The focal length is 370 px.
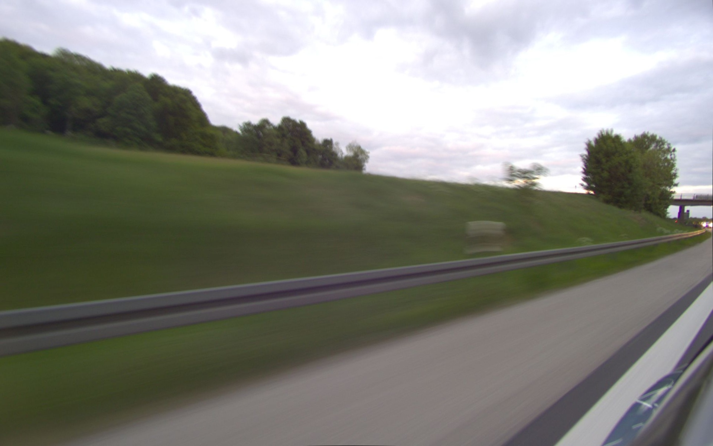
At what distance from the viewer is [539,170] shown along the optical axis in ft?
64.0

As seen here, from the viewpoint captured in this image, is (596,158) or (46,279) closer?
(46,279)

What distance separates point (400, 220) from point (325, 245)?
3.41 meters

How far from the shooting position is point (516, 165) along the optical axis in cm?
1909

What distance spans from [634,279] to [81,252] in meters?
11.9

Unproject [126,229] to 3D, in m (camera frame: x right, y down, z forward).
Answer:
(-3.83, 0.18, 6.27)

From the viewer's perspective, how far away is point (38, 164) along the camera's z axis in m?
6.91

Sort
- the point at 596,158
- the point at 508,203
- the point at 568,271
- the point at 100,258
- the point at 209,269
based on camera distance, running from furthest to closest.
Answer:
the point at 596,158 → the point at 508,203 → the point at 568,271 → the point at 209,269 → the point at 100,258

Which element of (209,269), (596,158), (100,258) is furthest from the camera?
(596,158)

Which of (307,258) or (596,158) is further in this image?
(596,158)

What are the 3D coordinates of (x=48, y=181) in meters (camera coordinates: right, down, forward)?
(-5.12, -0.60, 6.23)

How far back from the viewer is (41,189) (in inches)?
242

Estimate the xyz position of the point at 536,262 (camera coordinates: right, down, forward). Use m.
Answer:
(4.06, 0.93, 8.12)

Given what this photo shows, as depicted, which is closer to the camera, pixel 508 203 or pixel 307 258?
pixel 307 258

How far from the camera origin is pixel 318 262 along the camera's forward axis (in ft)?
26.1

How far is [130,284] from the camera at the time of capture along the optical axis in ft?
17.2

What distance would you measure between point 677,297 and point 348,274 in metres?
6.43

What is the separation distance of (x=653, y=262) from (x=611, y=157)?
3155 centimetres

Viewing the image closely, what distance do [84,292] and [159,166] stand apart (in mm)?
4551

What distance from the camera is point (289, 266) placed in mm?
7403

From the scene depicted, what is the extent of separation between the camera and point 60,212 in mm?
5906

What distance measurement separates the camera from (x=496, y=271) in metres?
6.96

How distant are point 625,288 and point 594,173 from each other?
38713 millimetres
